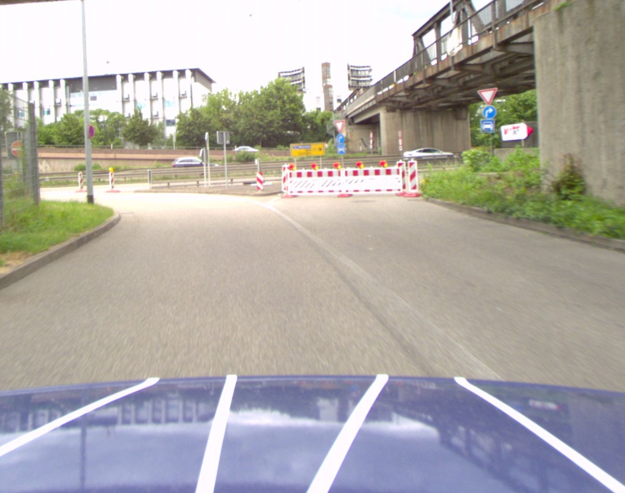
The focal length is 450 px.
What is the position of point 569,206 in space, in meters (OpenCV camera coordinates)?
(4.87, -0.88, 9.82)

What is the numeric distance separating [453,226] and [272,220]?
4.42m

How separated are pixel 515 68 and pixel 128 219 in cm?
2115

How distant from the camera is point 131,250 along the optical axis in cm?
776

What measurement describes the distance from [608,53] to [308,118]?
6410cm

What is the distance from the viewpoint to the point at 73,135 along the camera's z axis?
197 feet

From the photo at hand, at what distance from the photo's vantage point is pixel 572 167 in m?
9.79

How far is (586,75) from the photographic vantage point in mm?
9032

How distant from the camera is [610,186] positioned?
9044mm

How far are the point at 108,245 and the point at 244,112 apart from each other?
62.4 m

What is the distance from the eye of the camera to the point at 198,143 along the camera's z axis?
64.3m

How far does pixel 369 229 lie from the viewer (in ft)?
33.8

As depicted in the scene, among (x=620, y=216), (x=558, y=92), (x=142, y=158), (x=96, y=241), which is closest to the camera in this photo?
(x=96, y=241)

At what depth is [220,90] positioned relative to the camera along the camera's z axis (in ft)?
227

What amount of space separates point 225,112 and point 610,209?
65200 millimetres

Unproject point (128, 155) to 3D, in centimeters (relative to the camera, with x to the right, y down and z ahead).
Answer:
(-2343, -1098, 5202)

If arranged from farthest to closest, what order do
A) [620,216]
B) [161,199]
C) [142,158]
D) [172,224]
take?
1. [142,158]
2. [161,199]
3. [172,224]
4. [620,216]

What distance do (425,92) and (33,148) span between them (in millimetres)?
31349

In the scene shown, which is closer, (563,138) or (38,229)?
(38,229)

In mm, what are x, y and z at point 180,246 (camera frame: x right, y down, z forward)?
(-2491, 19, 8106)

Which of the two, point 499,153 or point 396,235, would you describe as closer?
point 396,235

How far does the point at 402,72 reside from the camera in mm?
34838
